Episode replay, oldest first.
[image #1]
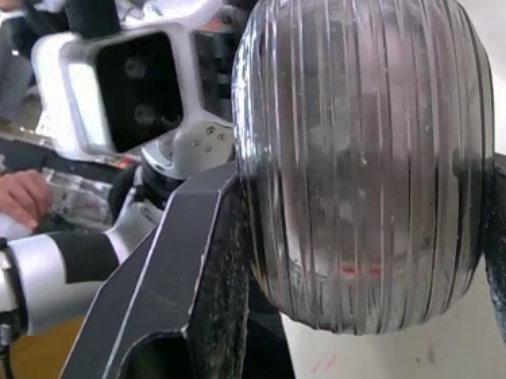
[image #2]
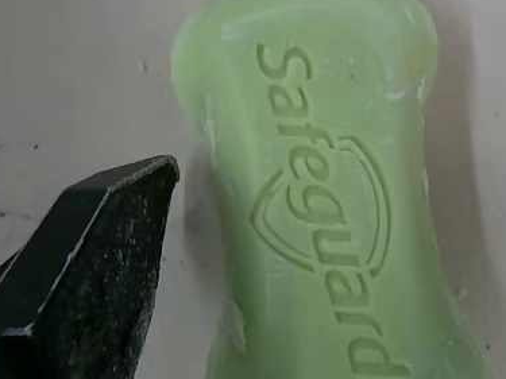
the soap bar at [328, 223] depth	8 centimeters.
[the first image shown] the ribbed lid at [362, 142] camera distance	8 centimeters.
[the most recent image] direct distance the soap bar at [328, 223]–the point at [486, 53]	6 centimeters.
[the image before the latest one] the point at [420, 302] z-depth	10 centimeters.
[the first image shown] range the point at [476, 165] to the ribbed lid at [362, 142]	2 centimeters.
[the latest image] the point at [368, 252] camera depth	8 centimeters.
